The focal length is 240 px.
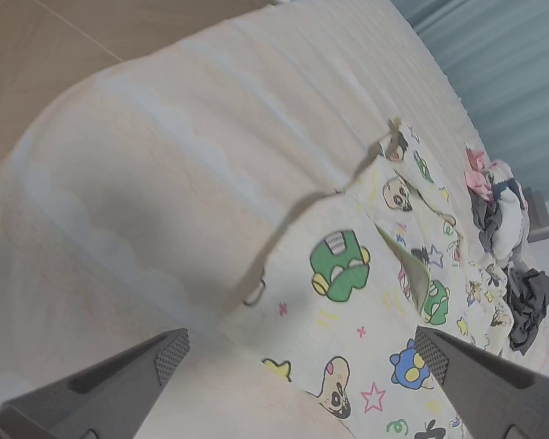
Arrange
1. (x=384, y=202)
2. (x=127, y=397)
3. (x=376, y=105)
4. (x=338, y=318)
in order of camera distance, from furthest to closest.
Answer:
(x=376, y=105)
(x=384, y=202)
(x=338, y=318)
(x=127, y=397)

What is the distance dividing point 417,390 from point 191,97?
0.994 feet

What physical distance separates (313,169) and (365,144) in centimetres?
9.8

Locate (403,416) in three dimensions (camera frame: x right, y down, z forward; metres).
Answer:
(0.110, 0.178, 0.159)

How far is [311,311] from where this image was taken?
0.473 feet

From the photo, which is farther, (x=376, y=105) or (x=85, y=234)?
(x=376, y=105)

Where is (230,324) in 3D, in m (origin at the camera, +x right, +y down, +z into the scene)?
(-0.024, 0.055, 0.121)

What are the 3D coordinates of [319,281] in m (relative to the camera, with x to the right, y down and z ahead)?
(0.029, 0.041, 0.153)

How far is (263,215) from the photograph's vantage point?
0.152m

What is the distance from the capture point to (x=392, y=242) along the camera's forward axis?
0.190 metres

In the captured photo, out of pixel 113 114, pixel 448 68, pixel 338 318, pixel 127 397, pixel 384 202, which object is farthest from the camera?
pixel 448 68

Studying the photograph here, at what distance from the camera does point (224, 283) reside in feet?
0.415

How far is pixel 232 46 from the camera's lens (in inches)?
7.39

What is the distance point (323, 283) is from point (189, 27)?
0.949 metres

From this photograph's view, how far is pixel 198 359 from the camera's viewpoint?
10.7 centimetres

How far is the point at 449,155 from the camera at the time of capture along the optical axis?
1.426ft

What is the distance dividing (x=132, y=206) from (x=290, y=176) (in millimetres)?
105

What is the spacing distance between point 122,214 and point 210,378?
9.1 centimetres

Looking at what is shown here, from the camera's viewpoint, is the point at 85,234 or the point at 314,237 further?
the point at 314,237

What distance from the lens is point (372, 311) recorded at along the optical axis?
16.7 centimetres

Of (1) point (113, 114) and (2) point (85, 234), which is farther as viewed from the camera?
(1) point (113, 114)

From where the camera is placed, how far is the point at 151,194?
12.1cm

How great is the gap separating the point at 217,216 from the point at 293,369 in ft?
0.332
